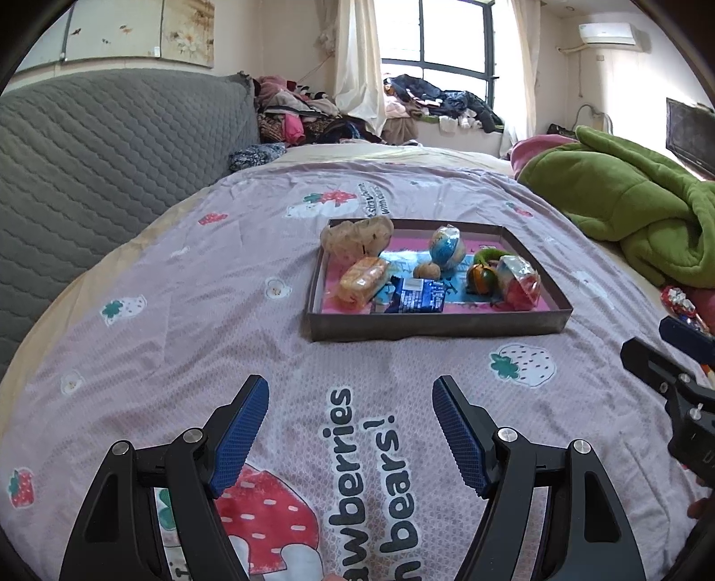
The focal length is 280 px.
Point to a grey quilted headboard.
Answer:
(90, 178)

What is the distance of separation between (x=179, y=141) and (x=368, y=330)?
0.995 meters

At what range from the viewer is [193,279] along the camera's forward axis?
0.343 meters

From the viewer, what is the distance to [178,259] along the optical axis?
0.387m

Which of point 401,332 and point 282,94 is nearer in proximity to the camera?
point 401,332

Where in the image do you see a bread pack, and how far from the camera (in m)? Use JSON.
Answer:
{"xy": [362, 281], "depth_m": 0.293}

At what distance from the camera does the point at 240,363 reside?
9.23 inches

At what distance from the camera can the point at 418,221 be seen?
421mm

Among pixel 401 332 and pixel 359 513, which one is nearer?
pixel 359 513

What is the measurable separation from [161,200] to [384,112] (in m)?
2.139

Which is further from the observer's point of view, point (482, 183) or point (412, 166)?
point (412, 166)

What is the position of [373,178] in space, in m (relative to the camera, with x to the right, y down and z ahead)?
(0.056, -0.352, 0.699)

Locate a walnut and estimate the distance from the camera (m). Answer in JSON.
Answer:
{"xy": [426, 270], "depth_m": 0.311}

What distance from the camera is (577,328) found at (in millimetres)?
257

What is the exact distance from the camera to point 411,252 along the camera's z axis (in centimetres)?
39.3

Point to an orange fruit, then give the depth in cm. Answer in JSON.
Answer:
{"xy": [481, 277], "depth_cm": 29.8}

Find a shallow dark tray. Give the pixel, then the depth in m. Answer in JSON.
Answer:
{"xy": [437, 325], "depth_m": 0.254}

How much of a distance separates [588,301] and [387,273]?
30.6cm

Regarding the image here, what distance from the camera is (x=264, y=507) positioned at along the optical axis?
136 millimetres

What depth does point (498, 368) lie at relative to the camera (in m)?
0.224

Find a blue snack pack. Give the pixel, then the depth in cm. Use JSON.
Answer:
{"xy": [417, 295], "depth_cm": 27.8}

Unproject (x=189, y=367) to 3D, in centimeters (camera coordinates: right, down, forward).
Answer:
(-15.6, 5.8, 22.6)

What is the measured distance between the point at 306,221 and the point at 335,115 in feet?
5.651
